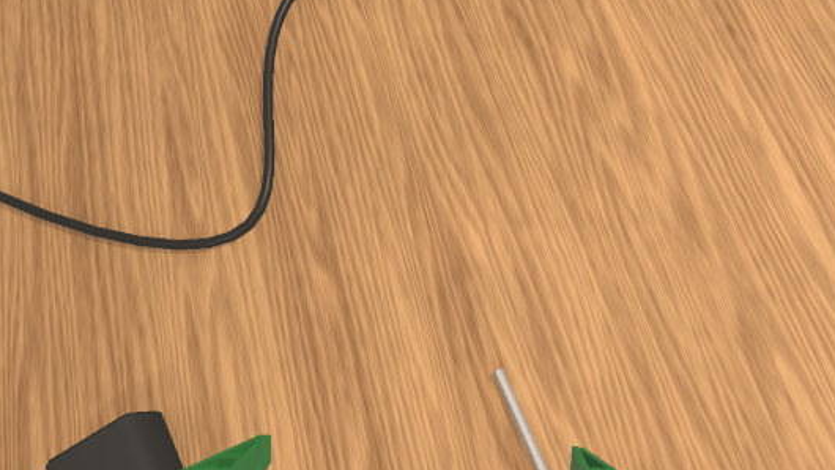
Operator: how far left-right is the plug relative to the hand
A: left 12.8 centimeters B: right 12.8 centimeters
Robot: A: left 12.8 centimeters
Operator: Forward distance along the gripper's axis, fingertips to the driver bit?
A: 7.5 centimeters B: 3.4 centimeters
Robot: A: 7.5 centimeters
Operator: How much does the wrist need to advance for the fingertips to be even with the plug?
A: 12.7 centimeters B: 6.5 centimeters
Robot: B: 6.5 centimeters
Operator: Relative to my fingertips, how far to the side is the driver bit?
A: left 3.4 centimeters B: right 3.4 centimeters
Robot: B: right 3.4 centimeters
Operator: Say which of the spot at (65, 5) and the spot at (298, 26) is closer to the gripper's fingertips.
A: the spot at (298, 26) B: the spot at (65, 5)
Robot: A: the spot at (298, 26)
